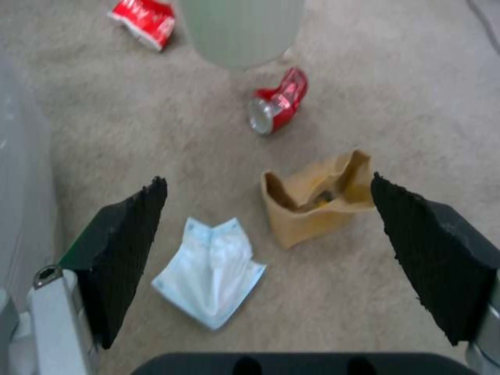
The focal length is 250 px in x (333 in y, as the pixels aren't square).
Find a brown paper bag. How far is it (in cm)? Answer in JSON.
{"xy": [312, 200], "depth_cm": 37.4}
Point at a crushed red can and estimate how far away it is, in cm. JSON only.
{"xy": [276, 101], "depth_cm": 45.7}
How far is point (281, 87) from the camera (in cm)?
47.5
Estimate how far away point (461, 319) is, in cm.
7.7
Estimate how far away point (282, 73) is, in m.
0.566
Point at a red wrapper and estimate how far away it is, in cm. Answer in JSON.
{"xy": [143, 19], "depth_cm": 56.5}
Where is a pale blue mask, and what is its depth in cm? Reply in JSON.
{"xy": [211, 270], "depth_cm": 30.2}
